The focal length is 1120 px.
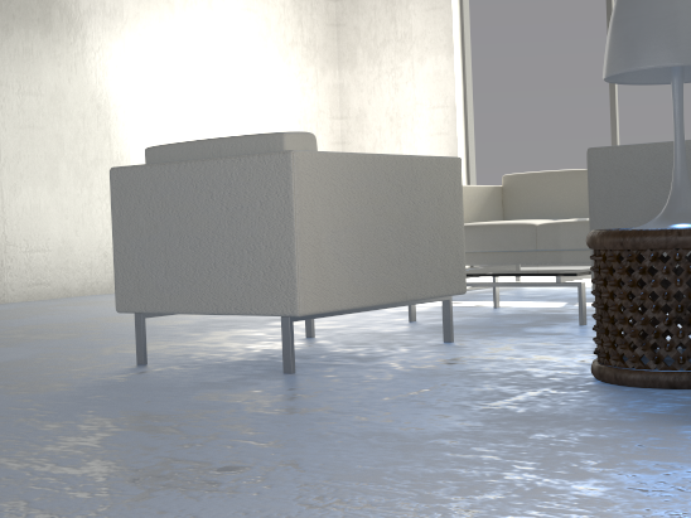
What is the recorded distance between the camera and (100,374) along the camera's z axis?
319 cm

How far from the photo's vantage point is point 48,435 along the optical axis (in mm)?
2254

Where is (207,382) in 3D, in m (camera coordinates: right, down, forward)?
(-0.35, 0.32, 2.92)

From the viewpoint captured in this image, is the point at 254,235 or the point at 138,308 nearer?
the point at 254,235

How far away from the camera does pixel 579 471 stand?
1.68m

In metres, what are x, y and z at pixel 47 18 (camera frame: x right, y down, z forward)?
(-1.91, -1.55, 7.32)

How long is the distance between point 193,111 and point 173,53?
440mm

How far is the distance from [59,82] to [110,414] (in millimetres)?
5294

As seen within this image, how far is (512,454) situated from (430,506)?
1.13 ft

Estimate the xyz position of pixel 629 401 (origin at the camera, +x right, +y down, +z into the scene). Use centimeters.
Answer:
(59, 30, 229)

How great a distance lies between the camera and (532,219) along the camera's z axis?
593cm

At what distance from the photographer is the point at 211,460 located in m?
1.92

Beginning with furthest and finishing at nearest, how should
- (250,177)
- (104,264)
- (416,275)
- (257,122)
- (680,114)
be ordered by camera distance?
(257,122)
(104,264)
(416,275)
(250,177)
(680,114)

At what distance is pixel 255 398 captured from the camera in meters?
2.59

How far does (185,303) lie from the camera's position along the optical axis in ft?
10.6

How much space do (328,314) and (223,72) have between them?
5678 millimetres

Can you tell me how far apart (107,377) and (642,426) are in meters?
1.63

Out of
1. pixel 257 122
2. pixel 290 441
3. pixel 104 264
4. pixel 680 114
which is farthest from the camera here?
pixel 257 122

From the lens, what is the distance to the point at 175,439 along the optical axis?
2.14 meters

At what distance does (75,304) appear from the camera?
661 cm

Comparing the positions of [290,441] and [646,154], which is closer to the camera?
[290,441]

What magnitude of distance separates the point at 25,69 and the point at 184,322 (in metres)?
2.99

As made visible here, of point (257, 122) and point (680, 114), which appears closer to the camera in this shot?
point (680, 114)
